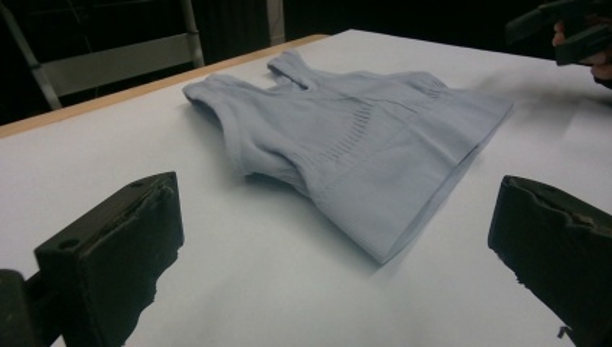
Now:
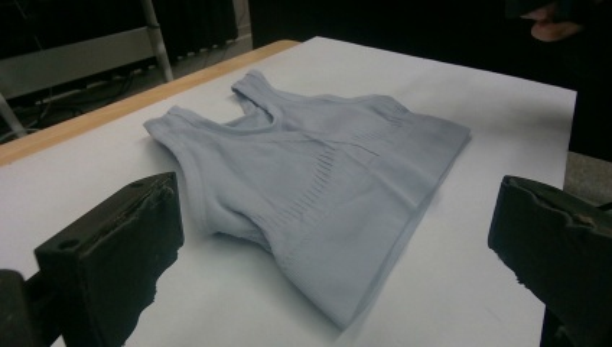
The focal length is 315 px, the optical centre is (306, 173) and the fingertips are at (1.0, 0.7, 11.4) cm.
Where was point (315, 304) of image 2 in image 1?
[351, 236]
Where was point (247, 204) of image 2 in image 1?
[283, 144]
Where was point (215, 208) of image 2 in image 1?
[251, 148]
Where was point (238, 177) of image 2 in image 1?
[274, 126]
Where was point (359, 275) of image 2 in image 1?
[397, 214]
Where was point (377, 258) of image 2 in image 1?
[416, 203]
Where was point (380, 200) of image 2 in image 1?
[419, 153]
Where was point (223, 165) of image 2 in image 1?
[259, 116]
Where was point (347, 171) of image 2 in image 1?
[384, 124]
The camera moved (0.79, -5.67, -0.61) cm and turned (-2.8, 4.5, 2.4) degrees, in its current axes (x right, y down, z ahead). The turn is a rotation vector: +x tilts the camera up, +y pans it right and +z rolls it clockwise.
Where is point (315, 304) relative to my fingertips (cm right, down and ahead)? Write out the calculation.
In image 1: (351, 236)
Lens distortion: small
Without the rotation = (351, 236) rotated by (2.8, -4.5, -2.4) degrees = (328, 218)
Disparity in y = 218 - 304 = -86 px
Pixels from centre = 218 - 173 = 45 px
Depth = (focal length * move down - pixels from centre * move ahead) / disparity = (315 * (-5.67) - 45 * (-0.61)) / (-86) = (-1786.05 - (-27.45)) / (-86) = -1758.6 / (-86) = 20.4 cm
Right of the camera = (x - centre x) * depth / focal length = (315 - 306) * 20.4 / 315 = 0.6 cm
Down from the camera = (y - centre y) * depth / focal length = (304 - 173) * 20.4 / 315 = 8.5 cm
Offset = (right, down, depth) - fingertips = (0.6, 8.5, 20.4) - (1.0, 0.7, 11.4) = (-0.4, 7.8, 9.0) cm
Is that point where the fingertips would close? no
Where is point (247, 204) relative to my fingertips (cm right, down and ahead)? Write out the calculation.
In image 1: (283, 144)
Lens distortion: small
Without the rotation = (283, 144) rotated by (2.8, -4.5, -2.4) degrees = (256, 130)
Disparity in y = 130 - 204 = -74 px
Pixels from centre = 130 - 173 = -43 px
Depth = (focal length * move down - pixels from centre * move ahead) / disparity = (315 * (-5.67) - (-43) * (-0.61)) / (-74) = (-1786.05 - 26.23) / (-74) = -1812.28 / (-74) = 24.5 cm
Right of the camera = (x - centre x) * depth / focal length = (247 - 306) * 24.5 / 315 = -4.6 cm
Down from the camera = (y - centre y) * depth / focal length = (204 - 173) * 24.5 / 315 = 2.4 cm
Offset = (right, down, depth) - fingertips = (-4.6, 2.4, 24.5) - (1.0, 0.7, 11.4) = (-5.6, 1.7, 13.1) cm
Is that point where the fingertips would close? no
